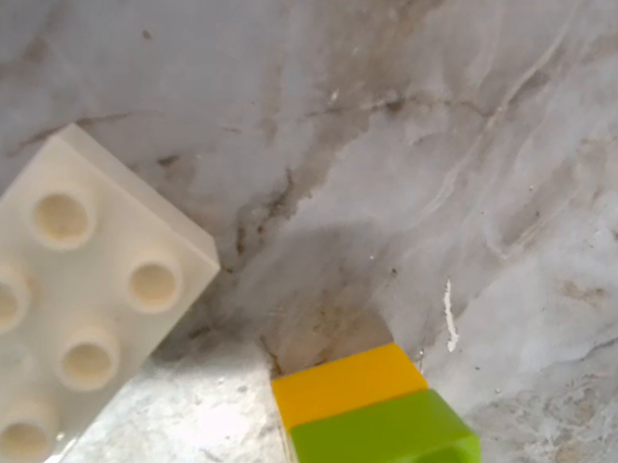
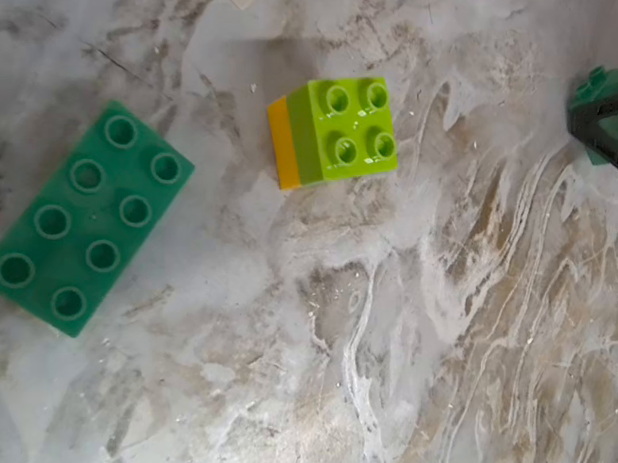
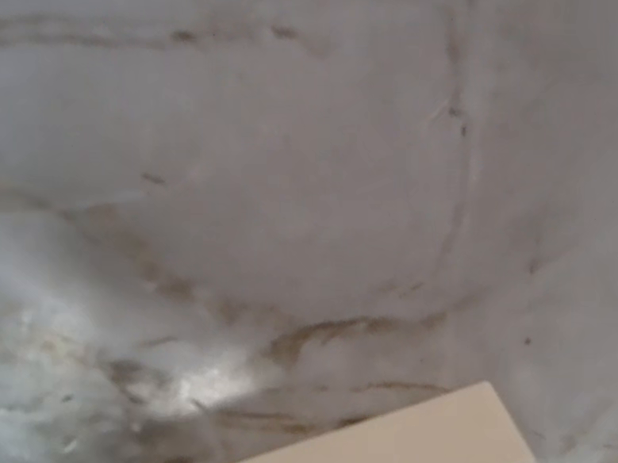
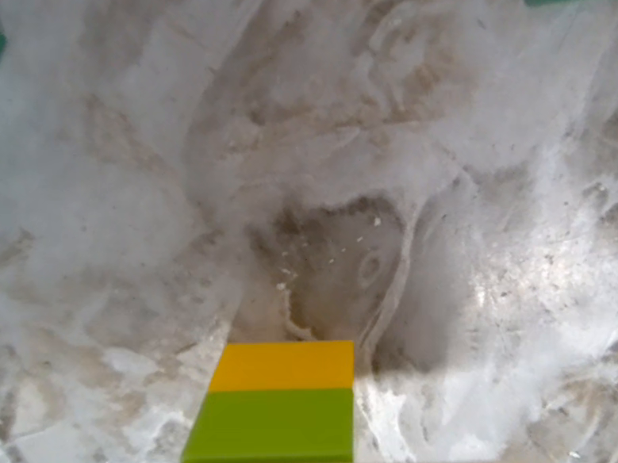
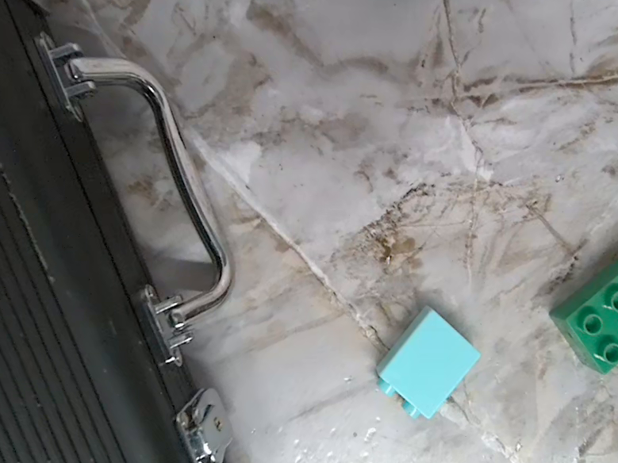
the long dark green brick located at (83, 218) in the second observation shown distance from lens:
17 centimetres
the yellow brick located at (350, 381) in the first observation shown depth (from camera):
11 centimetres
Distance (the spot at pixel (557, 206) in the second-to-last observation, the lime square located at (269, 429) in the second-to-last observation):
8 centimetres
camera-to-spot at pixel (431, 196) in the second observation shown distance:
25 centimetres
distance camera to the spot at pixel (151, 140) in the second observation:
18 centimetres
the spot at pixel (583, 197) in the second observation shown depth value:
30 centimetres
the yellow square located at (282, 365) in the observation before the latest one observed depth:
12 centimetres
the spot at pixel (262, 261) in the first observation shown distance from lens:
12 centimetres
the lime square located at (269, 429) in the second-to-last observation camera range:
10 centimetres
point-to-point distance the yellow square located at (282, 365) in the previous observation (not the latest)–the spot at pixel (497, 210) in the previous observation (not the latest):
6 centimetres
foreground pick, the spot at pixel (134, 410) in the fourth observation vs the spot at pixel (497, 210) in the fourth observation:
The spot at pixel (497, 210) in the fourth observation
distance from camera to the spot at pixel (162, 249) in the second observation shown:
20 centimetres
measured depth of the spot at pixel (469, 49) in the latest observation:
26 centimetres
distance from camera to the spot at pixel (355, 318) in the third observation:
9 centimetres
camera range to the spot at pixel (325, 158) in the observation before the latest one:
12 centimetres
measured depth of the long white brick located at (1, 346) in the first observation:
9 centimetres
